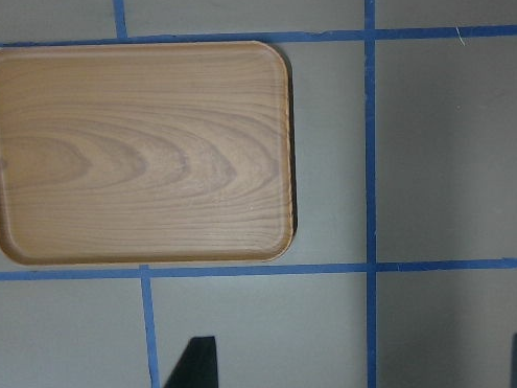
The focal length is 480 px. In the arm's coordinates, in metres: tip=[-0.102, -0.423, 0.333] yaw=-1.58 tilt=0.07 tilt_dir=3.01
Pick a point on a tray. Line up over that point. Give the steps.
Tray: at (136, 153)
Spot straight below the gripper: (338, 171)
Gap right in the image ≈ -0.205 m
Gap up in the image ≈ 0.021 m
Image right, in the arm's axes = (cos(yaw), sin(yaw)) = (cos(-1.58), sin(-1.58)) = (-0.009, -1.000)
Image up, in the arm's axes = (-sin(yaw), cos(yaw)) = (1.000, -0.009)
Move = gap right · image right + gap up · image up = -0.205 · (-0.009, -1.000) + 0.021 · (1.000, -0.009) = (0.023, 0.205) m
Goal = tip + move = (-0.102, -0.423) + (0.023, 0.205) = (-0.079, -0.218) m
Distance to move = √(0.023² + 0.205²) = 0.206 m
Already lined up (within 0.02 m)? 0.206 ≥ 0.02, so no
